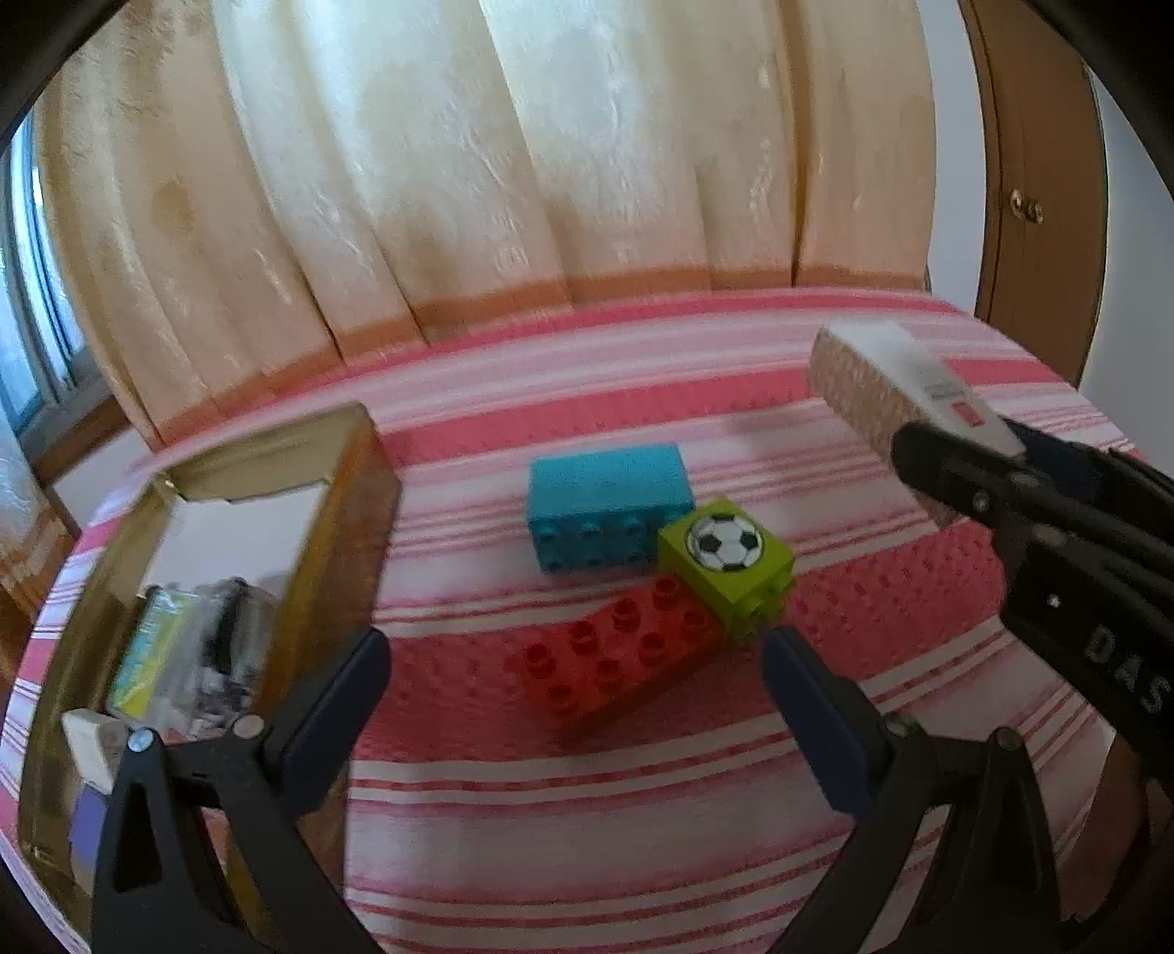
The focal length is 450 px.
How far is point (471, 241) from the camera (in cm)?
35.7
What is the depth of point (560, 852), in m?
0.10
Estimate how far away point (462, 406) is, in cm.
30.5
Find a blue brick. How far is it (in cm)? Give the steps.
Pixel: (601, 508)
Endpoints: (528, 519), (692, 499)
Size in pixels = sqrt((692 - 528)^2 + (519 - 499)^2) = 165 px
Real size ≈ 6.1 cm
Distance = focal length * real size / size in pixels = 450 * 6.1 / 165 = 16.6 cm
